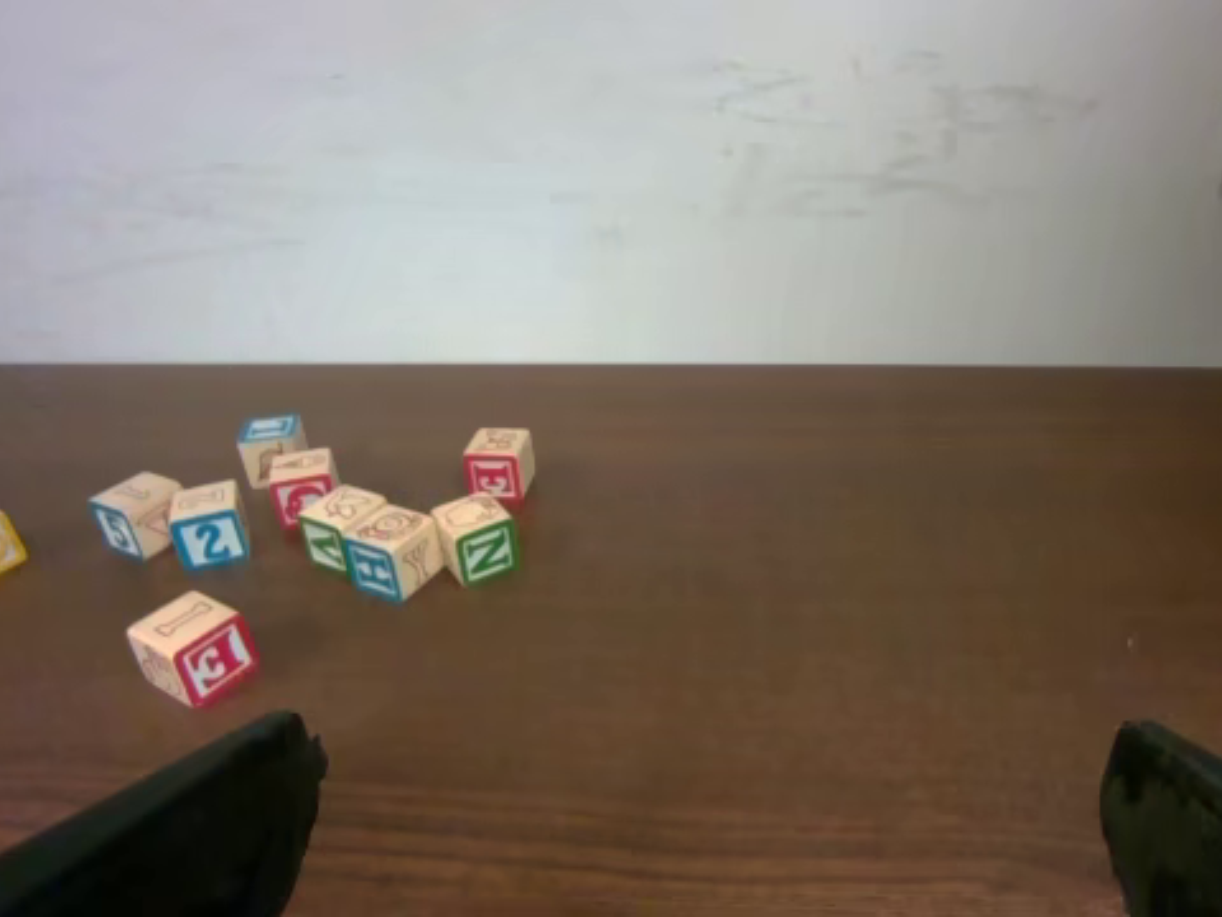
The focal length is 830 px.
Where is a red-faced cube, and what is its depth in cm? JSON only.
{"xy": [189, 638], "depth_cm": 32.3}
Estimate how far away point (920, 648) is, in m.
0.359
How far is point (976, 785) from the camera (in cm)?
29.6
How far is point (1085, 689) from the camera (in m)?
0.337
